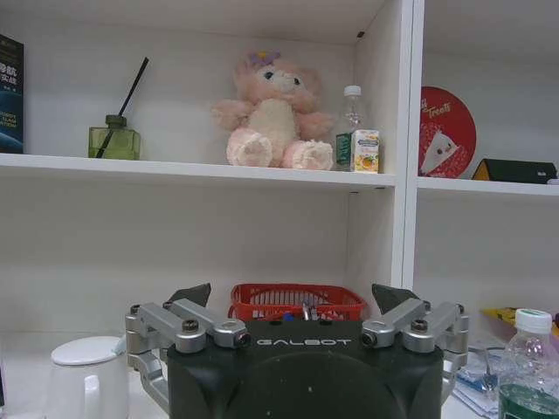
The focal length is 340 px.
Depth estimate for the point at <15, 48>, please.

That's 67.4cm.

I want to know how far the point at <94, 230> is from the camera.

71.4cm, roughly.

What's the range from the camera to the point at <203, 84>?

Looks like 73.4cm.

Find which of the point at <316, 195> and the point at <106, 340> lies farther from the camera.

The point at <316, 195> lies farther out.

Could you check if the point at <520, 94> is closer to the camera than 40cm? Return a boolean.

False

